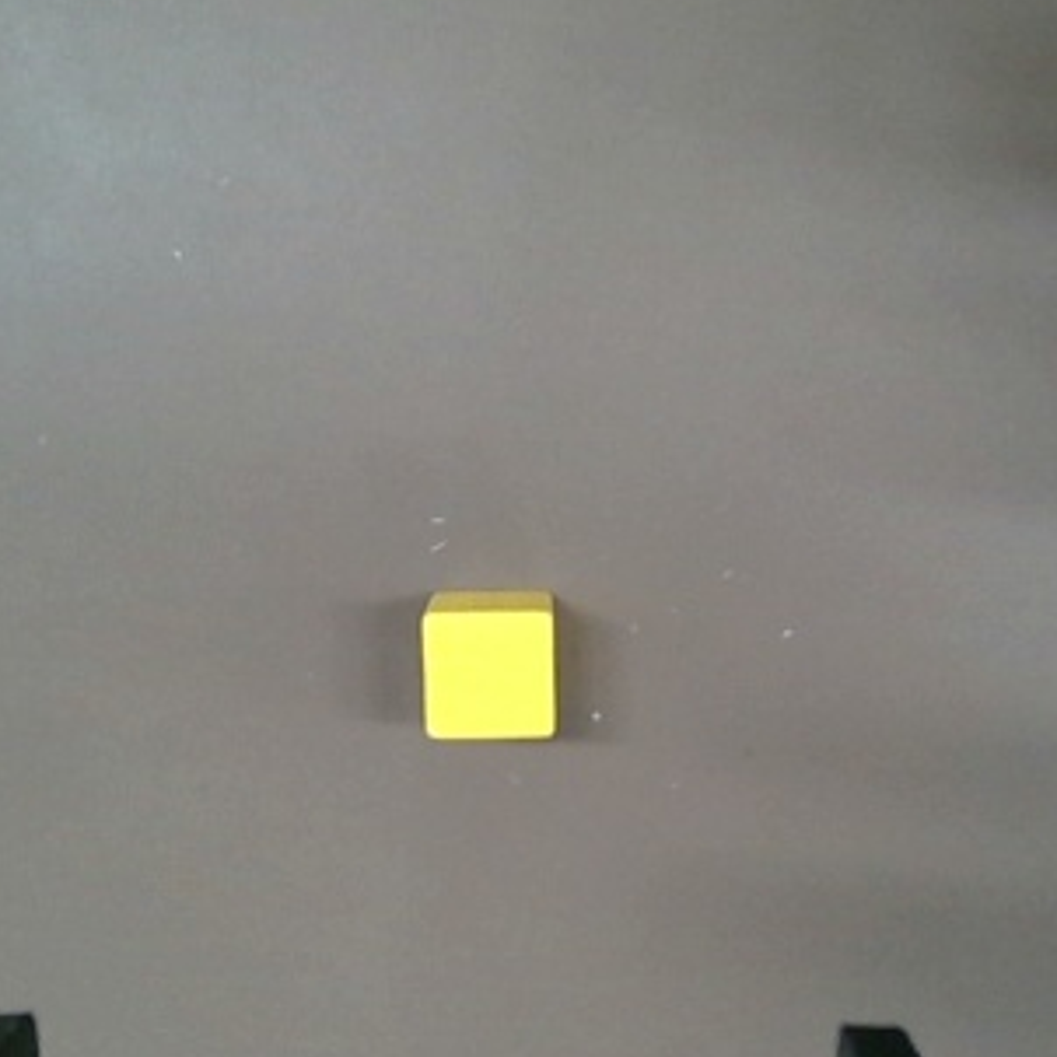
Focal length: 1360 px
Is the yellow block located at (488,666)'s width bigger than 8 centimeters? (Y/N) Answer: N
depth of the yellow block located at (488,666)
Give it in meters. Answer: approx. 0.521 meters
